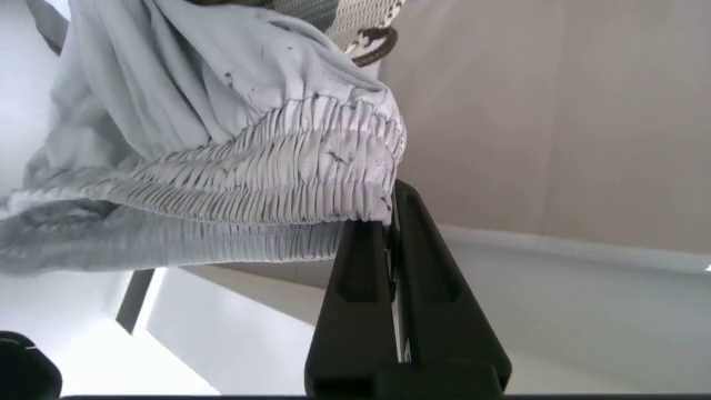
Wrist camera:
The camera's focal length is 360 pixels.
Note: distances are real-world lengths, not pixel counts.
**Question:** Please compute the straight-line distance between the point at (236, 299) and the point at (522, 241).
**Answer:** Close to 26.6 in.

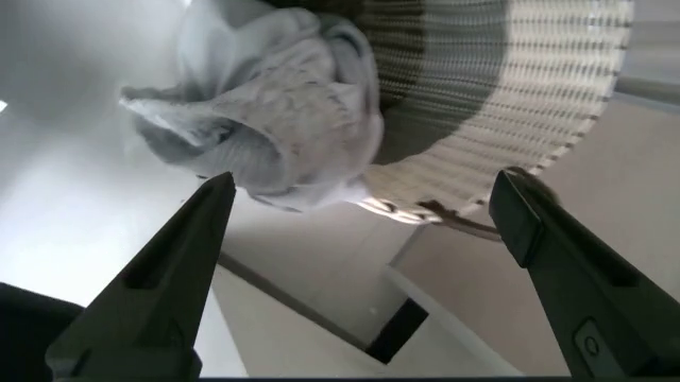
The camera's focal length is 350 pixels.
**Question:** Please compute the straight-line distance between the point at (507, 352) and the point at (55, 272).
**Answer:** Close to 37.2 in.

